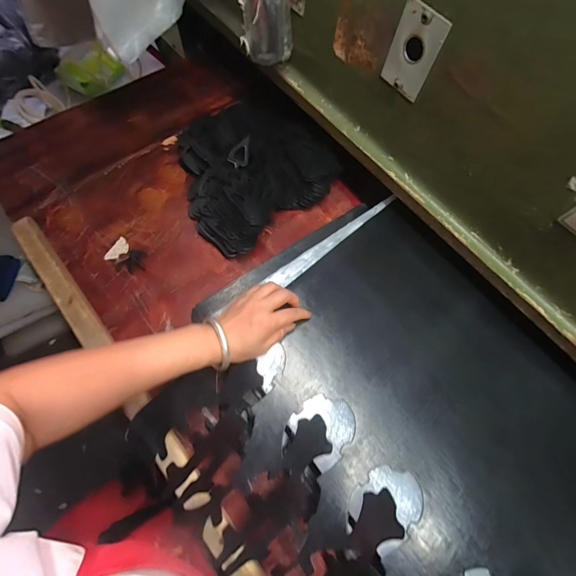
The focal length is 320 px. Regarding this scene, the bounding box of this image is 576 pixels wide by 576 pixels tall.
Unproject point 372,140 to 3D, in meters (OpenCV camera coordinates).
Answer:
(0.132, -0.231, 0.498)

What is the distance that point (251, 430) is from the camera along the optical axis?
0.399 meters

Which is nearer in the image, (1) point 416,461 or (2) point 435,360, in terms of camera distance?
(1) point 416,461

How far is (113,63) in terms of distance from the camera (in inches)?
35.94

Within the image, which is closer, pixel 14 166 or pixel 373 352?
pixel 373 352

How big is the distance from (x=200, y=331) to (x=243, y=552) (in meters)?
0.267

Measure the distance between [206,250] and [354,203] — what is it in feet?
0.947

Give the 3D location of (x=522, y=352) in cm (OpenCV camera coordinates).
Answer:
(33.3, 9.2, 45.0)

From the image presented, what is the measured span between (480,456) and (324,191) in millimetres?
462

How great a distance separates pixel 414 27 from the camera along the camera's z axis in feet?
1.167

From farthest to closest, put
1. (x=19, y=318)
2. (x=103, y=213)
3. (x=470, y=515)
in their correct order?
(x=19, y=318), (x=103, y=213), (x=470, y=515)

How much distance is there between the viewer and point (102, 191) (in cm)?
57.4

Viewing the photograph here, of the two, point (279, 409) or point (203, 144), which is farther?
point (203, 144)

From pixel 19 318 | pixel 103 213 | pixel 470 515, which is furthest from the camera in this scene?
pixel 19 318

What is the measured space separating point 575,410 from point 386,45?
0.539 metres

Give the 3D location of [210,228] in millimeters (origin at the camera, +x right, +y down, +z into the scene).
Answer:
(-131, -101, 535)

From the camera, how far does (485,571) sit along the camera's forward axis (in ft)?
1.186

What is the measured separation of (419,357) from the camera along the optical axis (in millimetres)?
448

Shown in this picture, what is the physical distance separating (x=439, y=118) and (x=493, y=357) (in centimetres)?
33.1

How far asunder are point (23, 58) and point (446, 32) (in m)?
1.020

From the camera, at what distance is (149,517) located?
1.476 feet

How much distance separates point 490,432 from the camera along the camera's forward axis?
0.418m

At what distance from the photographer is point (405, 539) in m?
0.369
